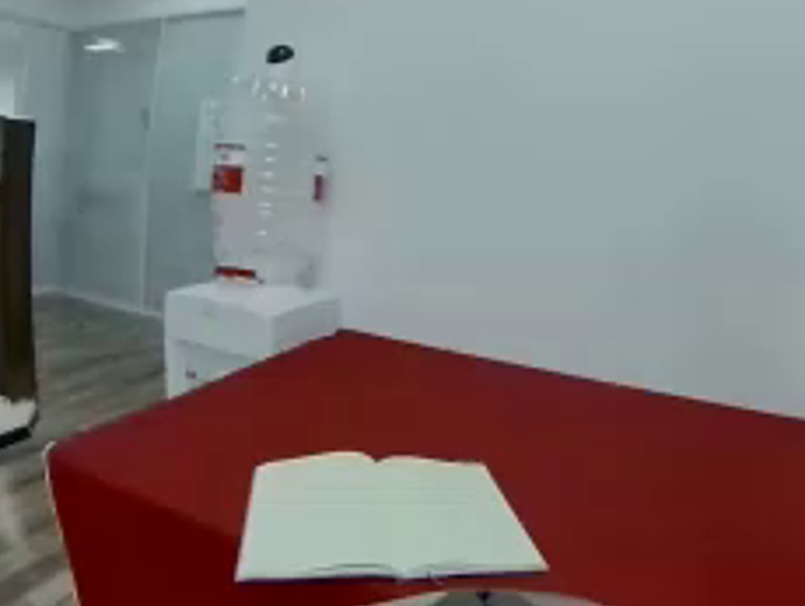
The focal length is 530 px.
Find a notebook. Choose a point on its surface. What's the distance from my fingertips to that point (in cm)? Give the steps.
Where the fingertips would meet: pixel (510, 579), depth ~ 11.0 cm
Notebook: pixel (379, 520), depth ~ 53.6 cm
Forward = object depth - fingertip depth = 53.6 - 11.0 = 42.6 cm
Right of the fingertips ~ -10.8 cm
Down from the fingertips ~ 14.1 cm
Total distance = sqrt(forward**2 + right**2 + down**2) = sqrt(42.6**2 + (-10.8)**2 + 14.1**2) = 46.2 cm
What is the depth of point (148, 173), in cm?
405.9
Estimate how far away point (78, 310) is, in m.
4.049
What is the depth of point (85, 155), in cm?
421.1
